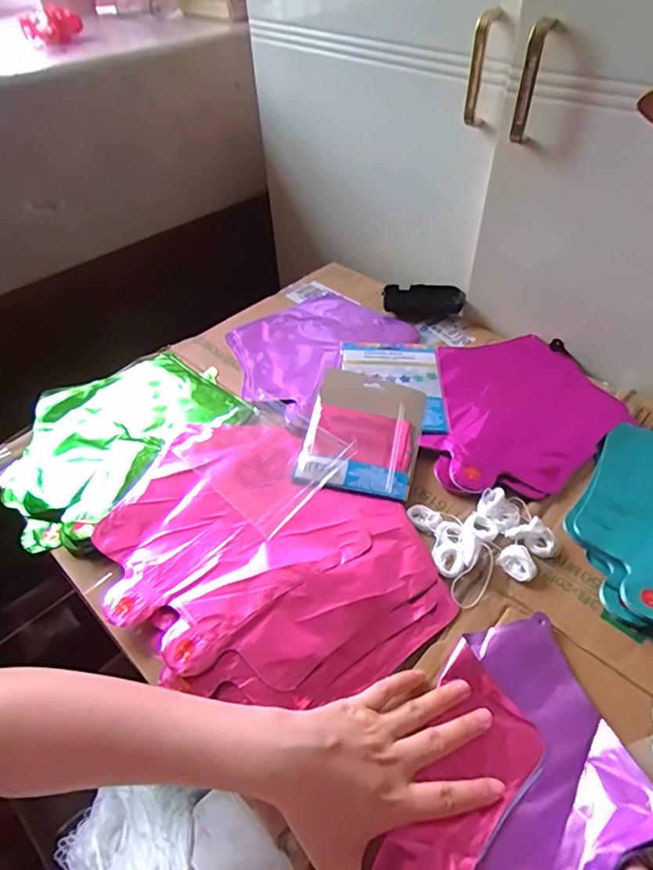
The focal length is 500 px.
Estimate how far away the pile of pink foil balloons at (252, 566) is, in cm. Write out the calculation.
Endpoints: (103, 608), (457, 608)
Real size ≈ 31.0 cm
Size in the image = 457 − 103 = 354 px
Depth = focal length × real size / size in the image = 500 × 31.0 / 354 = 43.8 cm
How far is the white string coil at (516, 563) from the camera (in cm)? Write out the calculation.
Endpoints: (504, 547), (532, 580)
Real size ≈ 3.7 cm
Size in the image = √((532 − 504)² + (580 − 547)²) = 43 px
Depth = focal length × real size / size in the image = 500 × 3.7 / 43 = 43.0 cm
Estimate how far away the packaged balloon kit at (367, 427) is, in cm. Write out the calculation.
Endpoints: (376, 377), (350, 492)
Real size ≈ 12.3 cm
Size in the image = √((376 − 350)² + (492 − 377)²) = 118 px
Depth = focal length × real size / size in the image = 500 × 12.3 / 118 = 52.1 cm
